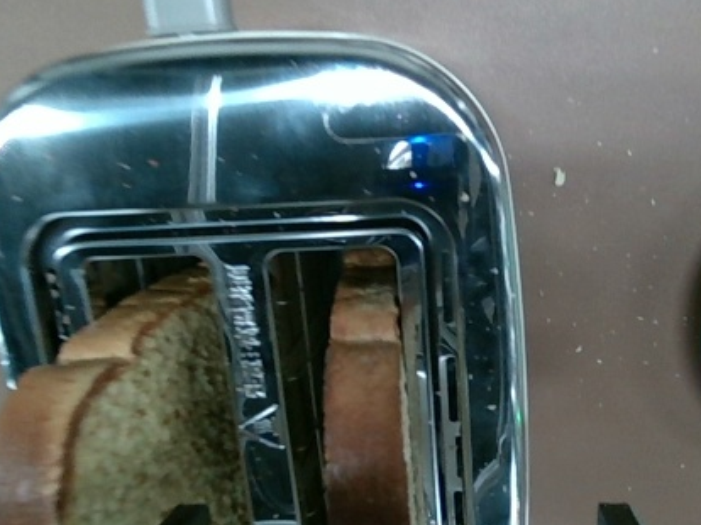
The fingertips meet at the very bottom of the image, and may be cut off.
Before approaching the bread slice at [364, 468], the arm must first move 0.9 centimeters to the left and 1.8 centimeters up.
